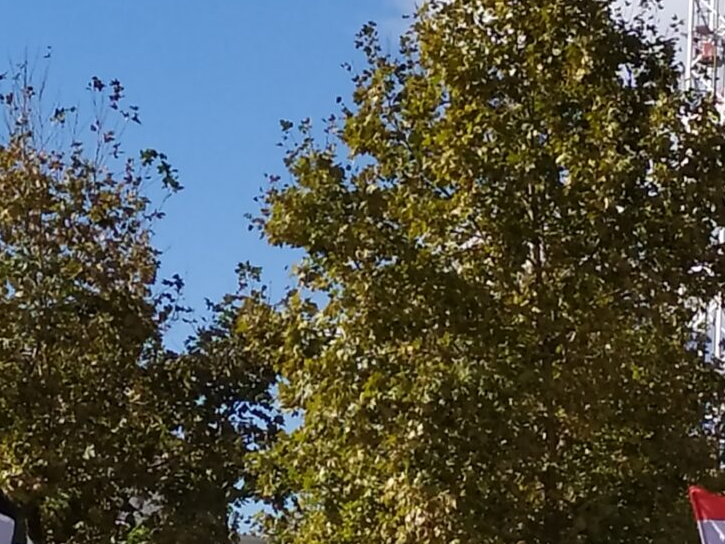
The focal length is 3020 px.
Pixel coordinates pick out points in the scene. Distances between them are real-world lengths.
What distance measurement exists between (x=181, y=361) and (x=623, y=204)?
8.47 m

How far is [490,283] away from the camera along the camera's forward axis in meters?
32.8

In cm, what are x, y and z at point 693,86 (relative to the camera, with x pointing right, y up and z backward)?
(387, 217, -3538)

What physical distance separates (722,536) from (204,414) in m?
20.0

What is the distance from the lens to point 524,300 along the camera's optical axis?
107 feet

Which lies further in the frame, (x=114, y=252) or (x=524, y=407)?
(x=114, y=252)

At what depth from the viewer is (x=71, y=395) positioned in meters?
37.4

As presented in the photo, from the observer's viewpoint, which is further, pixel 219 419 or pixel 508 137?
pixel 219 419

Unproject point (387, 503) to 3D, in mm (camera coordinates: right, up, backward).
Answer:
(266, -2464, -32083)

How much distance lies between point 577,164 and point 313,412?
3959 mm

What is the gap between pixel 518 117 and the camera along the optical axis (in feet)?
109

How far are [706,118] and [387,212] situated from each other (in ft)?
12.3

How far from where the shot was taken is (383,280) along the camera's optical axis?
32413mm

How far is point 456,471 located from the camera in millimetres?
31235

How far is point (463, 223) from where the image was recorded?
33.0 metres

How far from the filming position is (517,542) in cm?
3146

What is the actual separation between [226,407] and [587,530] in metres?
9.86

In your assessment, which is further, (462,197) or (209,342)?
(209,342)

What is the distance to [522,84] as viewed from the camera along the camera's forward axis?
112ft

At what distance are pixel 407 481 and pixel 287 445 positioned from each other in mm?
2655

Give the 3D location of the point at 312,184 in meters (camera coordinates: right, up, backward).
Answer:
(-0.57, 1.00, -34.62)
